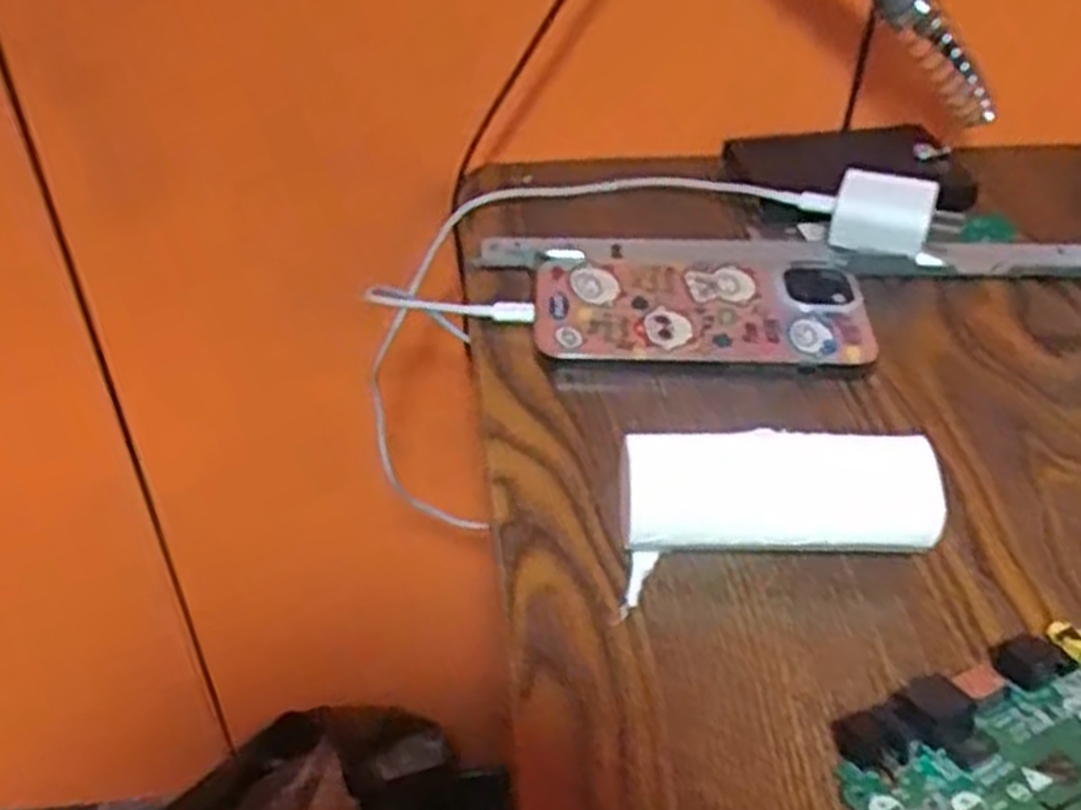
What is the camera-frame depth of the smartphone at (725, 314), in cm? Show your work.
Opposite edges: (535, 309), (869, 318)
True size across the view ≈ 14.7 cm
Apparent size = √((869 - 535)² + (318 - 309)²) = 334 px
Focal length ≈ 1040 px
Depth = focal length · true size / apparent size = 1040 · 14.7 / 334 = 45.8 cm
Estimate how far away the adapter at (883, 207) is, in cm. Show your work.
Opposite edges: (833, 205), (932, 220)
True size across the view ≈ 4.7 cm
Apparent size = √((932 - 833)² + (220 - 205)²) = 100 px
Depth = focal length · true size / apparent size = 1040 · 4.7 / 100 = 48.9 cm
